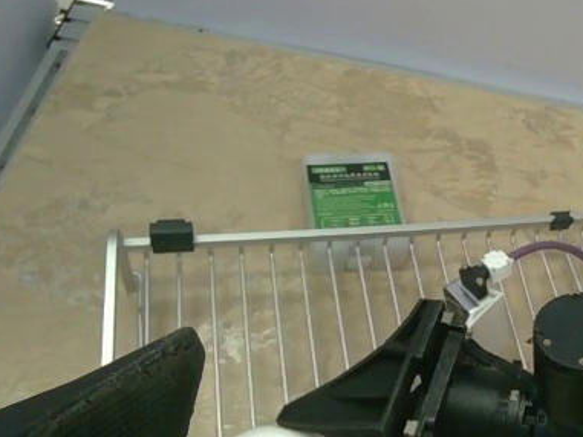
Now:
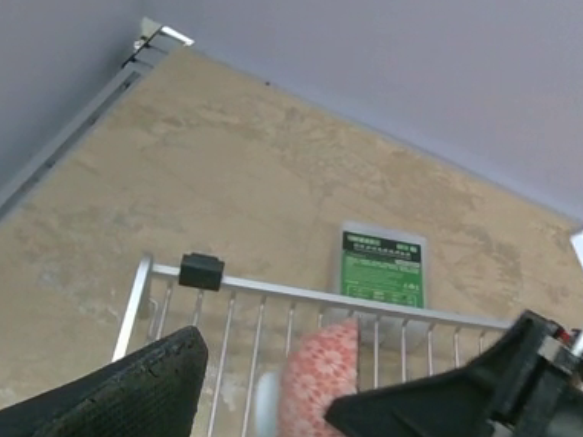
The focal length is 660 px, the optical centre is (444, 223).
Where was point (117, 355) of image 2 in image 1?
[106, 336]
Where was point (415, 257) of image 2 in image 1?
[384, 175]
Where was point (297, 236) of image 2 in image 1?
[264, 180]
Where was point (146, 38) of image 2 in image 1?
[64, 11]
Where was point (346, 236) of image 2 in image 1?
[311, 169]
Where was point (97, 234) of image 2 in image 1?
[65, 224]
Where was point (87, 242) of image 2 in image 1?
[58, 234]
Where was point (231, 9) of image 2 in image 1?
out of view
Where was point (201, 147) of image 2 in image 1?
[147, 113]
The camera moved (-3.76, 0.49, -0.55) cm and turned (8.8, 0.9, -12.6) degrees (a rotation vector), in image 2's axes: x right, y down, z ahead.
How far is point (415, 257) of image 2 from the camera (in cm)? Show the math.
Match in image 1: (384, 175)
Lens distortion: small
With the camera's turn undone = (384, 175) rotated by (-8.8, -0.9, 12.6) degrees = (374, 263)
Shift in x = 374 - 415 = -41 px
Pixels from centre = 374 - 444 = -70 px
Depth = (focal length * move right - pixels from centre * move ahead) / shift = (660 * (-3.76) - (-70) * (-0.55)) / (-41) = (-2481.6 - 38.5) / (-41) = -2520.1 / (-41) = 61.5 cm
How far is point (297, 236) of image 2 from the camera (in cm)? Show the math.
Match in image 1: (264, 180)
Lens distortion: small
With the camera's turn undone = (264, 180) rotated by (-8.8, -0.9, 12.6) degrees = (256, 241)
Shift in x = 256 - 297 = -41 px
Pixels from centre = 256 - 444 = -188 px
Depth = (focal length * move right - pixels from centre * move ahead) / shift = (660 * (-3.76) - (-188) * (-0.55)) / (-41) = (-2481.6 - 103.4) / (-41) = -2585 / (-41) = 63.0 cm
